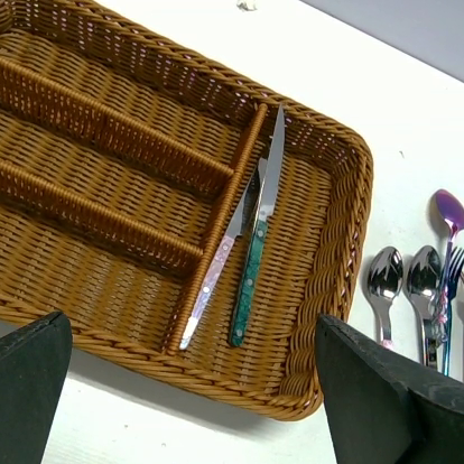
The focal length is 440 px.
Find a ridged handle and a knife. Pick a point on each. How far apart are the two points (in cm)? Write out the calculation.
Ridged handle: at (241, 314), depth ≈ 38.9 cm
Knife: at (271, 178), depth ≈ 41.4 cm
Difference across the image ≈ 12.9 cm
Depth difference = 41.4 − 38.9 = 2.5 cm
Straight-line distance = √(difference across the image² + depth difference²) = √(12.9² + 2.5²) = 13.1 cm
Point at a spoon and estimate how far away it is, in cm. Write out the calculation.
Location: (386, 274)
Edges: (377, 329), (389, 247)
Span in pixels = √((389 − 377)² + (329 − 247)²) = 83 px
Real span ≈ 8.5 cm
Depth = focal length × real span / span in pixels = 440 × 8.5 / 83 = 45.1 cm
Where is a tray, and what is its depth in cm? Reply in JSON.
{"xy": [56, 159], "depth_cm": 40.0}
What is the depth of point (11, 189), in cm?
35.7
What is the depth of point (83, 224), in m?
0.372
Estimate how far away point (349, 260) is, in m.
0.390
